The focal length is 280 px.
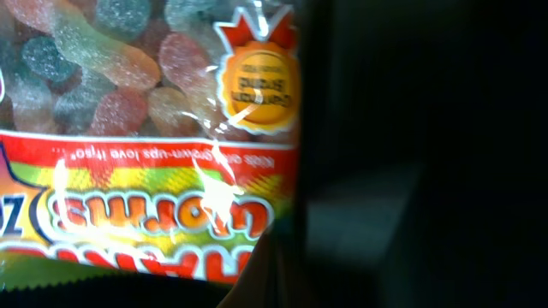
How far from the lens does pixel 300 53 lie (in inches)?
3.06

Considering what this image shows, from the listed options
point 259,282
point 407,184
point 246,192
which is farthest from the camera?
point 407,184

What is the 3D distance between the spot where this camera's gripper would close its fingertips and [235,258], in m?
0.01

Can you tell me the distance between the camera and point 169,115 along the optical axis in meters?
0.08

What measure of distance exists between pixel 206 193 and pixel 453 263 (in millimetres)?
103

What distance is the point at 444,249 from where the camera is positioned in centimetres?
11.0

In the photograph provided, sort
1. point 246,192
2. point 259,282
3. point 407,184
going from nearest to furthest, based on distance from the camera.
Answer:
point 259,282 → point 246,192 → point 407,184

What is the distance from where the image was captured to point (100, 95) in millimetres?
79

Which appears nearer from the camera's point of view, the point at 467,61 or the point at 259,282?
the point at 259,282

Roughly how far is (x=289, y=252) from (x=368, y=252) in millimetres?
55

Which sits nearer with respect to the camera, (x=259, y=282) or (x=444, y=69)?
(x=259, y=282)

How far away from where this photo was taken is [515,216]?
0.10m

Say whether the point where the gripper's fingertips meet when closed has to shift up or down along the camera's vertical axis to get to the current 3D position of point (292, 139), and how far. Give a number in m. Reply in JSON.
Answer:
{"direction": "up", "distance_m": 0.039}

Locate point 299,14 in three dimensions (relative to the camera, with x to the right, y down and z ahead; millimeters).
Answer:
(7, -37, 74)

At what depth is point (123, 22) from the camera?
0.08 m

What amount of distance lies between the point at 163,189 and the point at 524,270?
5.56 inches

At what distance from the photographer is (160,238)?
88 millimetres

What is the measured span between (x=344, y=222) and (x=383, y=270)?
0.094 ft

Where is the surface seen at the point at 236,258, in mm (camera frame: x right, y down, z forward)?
(-11, 34, 90)

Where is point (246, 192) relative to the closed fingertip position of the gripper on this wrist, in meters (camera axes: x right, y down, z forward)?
(-0.007, -0.023, -0.013)

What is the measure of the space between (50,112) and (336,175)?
0.312ft

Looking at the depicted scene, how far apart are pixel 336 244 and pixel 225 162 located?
2.53 inches

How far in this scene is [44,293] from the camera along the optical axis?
103 mm

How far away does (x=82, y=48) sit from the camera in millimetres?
77

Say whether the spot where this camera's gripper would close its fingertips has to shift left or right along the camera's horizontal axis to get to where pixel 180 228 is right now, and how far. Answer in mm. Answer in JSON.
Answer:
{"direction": "left", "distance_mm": 28}

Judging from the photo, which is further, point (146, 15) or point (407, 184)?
point (407, 184)

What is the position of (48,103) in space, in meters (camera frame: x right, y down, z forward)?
(-0.065, -0.014, 0.081)
